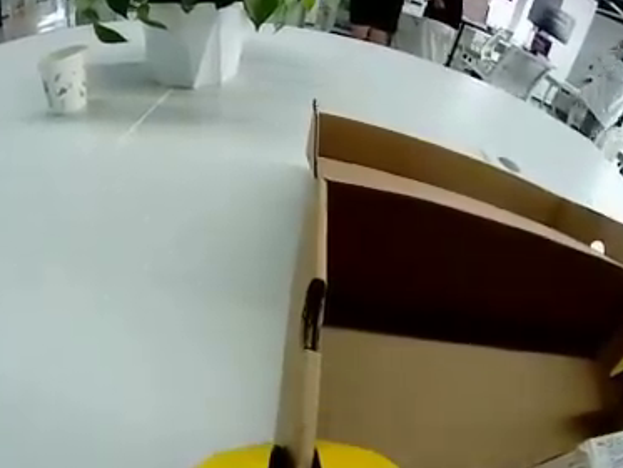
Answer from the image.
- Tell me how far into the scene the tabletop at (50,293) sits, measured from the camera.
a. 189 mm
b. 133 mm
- a
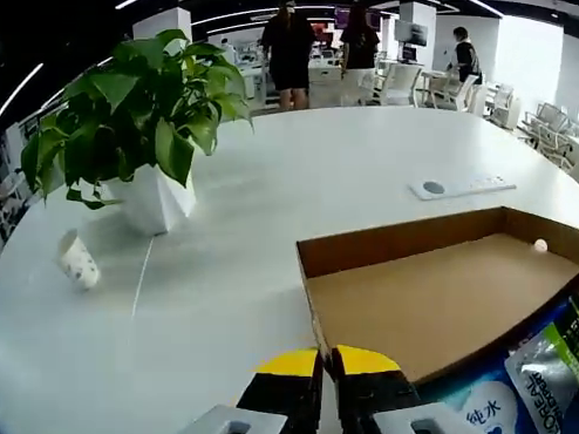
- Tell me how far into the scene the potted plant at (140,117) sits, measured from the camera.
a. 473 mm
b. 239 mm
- b
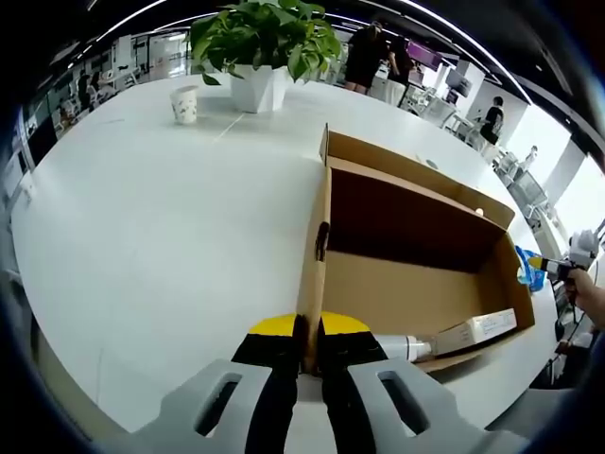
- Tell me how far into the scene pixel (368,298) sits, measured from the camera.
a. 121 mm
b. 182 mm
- b
